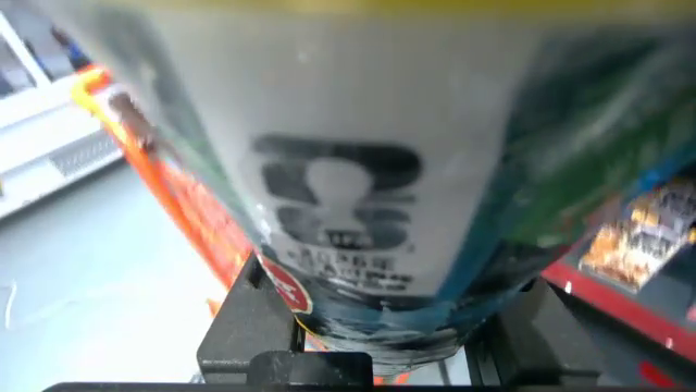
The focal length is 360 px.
**Question:** What is the distance between the camera and point (107, 239) (m)? Format: JSON
**Answer:** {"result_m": 1.35}

**Question:** Can you tell how far point (92, 92) is from the camera (m)? Format: JSON
**Answer:** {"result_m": 0.52}

**Question:** How long would a straight line from point (100, 348) to point (26, 183) be (m)? Format: JSON
**Answer:** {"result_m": 0.72}

